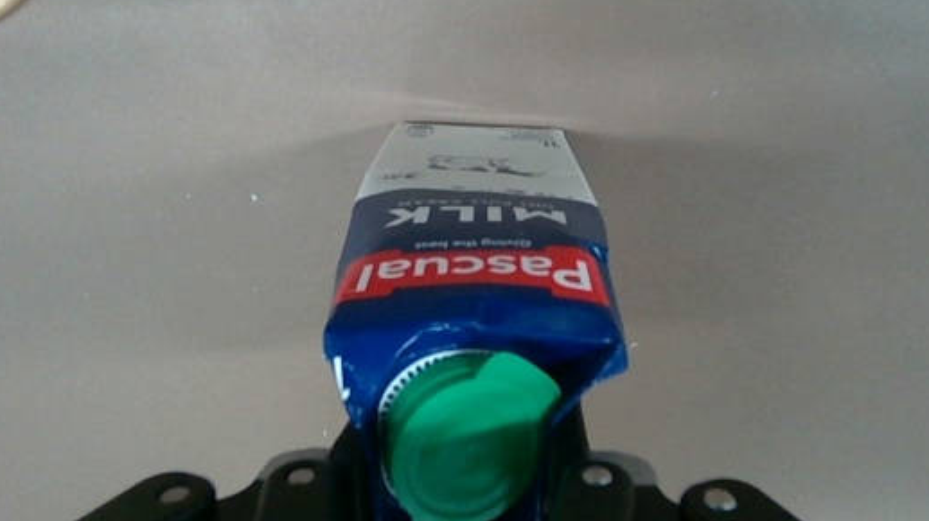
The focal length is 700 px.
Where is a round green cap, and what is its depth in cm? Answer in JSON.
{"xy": [466, 419], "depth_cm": 13.0}
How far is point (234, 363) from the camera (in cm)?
34.3
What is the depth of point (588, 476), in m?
0.117
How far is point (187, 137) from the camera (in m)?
0.310
